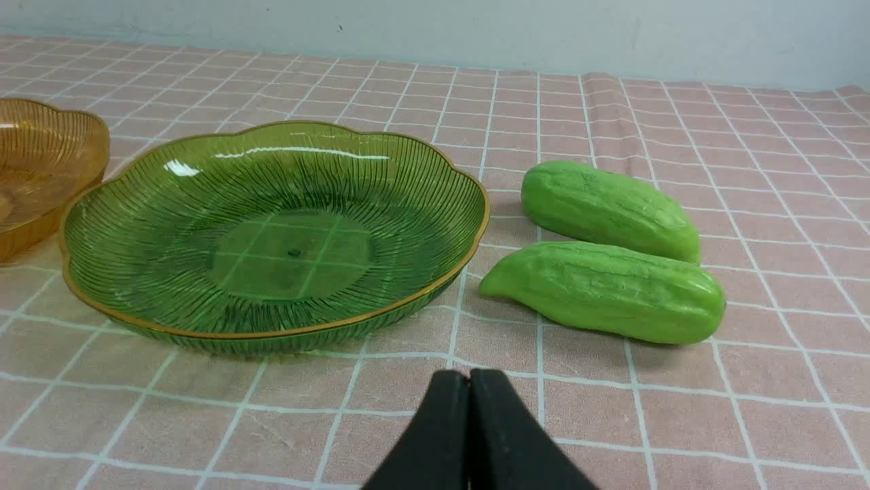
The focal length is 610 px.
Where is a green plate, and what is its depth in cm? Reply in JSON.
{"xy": [271, 334], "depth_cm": 28.9}
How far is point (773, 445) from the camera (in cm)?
29.5
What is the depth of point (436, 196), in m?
0.437
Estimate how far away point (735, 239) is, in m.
0.447
